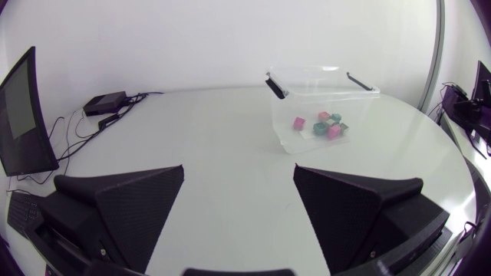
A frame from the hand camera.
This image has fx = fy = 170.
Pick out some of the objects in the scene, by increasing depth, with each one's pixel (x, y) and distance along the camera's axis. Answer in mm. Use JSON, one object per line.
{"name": "clear plastic bin", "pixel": [300, 94], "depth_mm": 312}
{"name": "pink cube", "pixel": [323, 116], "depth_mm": 363}
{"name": "pink cube", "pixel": [298, 123], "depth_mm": 376}
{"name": "green cube", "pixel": [320, 129], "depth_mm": 400}
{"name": "pink cube", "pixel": [334, 132], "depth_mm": 416}
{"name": "black box device", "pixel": [110, 103], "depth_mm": 623}

